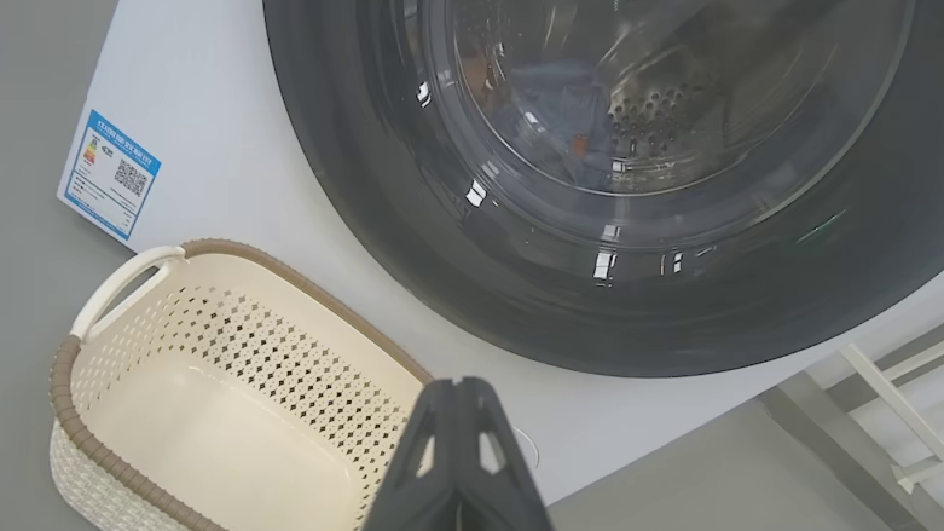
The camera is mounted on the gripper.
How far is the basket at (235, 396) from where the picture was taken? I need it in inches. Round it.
I'd say 21 in.
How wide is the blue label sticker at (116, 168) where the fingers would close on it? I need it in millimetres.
About 71 mm across.
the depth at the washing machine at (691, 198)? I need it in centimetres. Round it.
About 42 cm from the camera.
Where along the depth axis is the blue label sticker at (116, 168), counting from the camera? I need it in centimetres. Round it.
It's about 49 cm away.
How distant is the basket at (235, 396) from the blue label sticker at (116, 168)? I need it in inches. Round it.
It comes to 9 in.
